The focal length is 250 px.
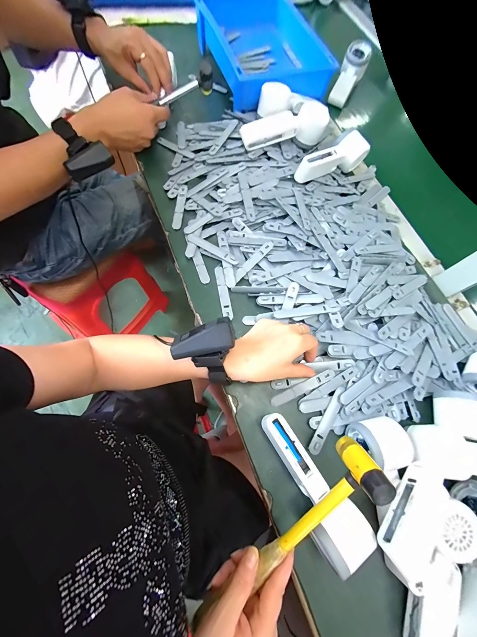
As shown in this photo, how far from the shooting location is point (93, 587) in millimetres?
160

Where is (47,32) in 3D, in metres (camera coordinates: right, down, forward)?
(-0.382, -0.572, 0.495)

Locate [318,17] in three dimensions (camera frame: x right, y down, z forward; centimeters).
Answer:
(27.2, -101.4, 83.3)

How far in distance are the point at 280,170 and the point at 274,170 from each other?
0.01m

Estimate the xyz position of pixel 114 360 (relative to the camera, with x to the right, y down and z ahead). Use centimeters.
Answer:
(-15.2, 5.2, 30.3)

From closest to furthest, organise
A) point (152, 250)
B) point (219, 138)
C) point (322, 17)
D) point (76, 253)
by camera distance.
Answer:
point (219, 138) < point (76, 253) < point (322, 17) < point (152, 250)

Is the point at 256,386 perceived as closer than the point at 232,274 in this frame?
Yes

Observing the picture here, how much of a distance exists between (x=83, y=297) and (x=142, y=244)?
0.62 m

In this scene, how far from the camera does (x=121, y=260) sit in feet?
2.37

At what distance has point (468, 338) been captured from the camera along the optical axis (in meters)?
0.39

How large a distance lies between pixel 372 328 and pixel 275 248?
0.19 meters

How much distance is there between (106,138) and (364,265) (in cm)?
47.8

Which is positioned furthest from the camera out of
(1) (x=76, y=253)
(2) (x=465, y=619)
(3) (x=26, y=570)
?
(1) (x=76, y=253)

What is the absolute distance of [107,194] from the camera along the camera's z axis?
0.57 m

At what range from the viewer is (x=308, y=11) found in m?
0.81

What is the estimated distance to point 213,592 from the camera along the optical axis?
26.5 cm

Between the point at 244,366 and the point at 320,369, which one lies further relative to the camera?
the point at 320,369

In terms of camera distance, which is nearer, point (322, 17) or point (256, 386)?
point (256, 386)

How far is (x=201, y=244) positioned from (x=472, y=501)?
499mm

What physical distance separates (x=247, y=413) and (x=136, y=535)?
17.3 centimetres

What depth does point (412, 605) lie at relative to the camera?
27.5 cm

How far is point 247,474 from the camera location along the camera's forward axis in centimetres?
43.1

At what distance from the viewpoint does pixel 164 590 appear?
190 mm
